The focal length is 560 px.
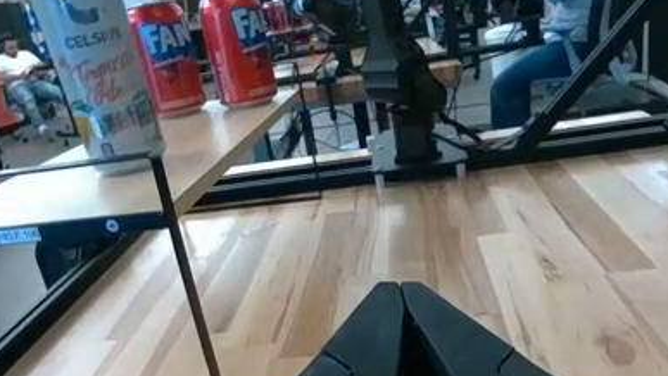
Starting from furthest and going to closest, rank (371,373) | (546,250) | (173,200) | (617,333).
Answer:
(546,250), (617,333), (173,200), (371,373)

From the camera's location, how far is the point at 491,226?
22.47 inches

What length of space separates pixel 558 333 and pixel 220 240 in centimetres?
40.7

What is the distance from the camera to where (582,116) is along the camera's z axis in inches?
32.14

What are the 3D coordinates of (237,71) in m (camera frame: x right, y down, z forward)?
(-0.103, -0.124, 0.607)

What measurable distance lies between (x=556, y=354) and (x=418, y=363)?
0.323 metres

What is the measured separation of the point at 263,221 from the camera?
2.310 feet

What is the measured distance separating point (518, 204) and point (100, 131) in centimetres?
42.8

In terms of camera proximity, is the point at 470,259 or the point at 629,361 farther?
the point at 470,259

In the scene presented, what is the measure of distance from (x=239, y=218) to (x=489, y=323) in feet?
1.310

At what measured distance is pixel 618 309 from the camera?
399 mm

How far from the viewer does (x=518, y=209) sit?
60.2 centimetres

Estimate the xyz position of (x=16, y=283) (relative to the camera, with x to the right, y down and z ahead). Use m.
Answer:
(-1.661, 0.504, 2.943)

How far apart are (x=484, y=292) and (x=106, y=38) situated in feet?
1.130

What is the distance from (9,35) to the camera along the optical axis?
4.141 meters

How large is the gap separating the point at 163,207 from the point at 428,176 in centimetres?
48.5

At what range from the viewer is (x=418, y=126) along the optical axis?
73.5cm

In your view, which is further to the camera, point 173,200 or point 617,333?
point 617,333

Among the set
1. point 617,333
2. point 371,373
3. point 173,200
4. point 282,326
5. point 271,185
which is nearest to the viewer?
point 371,373

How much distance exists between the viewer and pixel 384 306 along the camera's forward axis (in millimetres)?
91

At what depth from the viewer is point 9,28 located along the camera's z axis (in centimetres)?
413.9

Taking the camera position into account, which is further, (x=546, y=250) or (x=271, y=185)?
(x=271, y=185)

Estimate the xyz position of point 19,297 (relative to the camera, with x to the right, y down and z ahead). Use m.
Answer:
(-1.545, 0.541, 2.764)
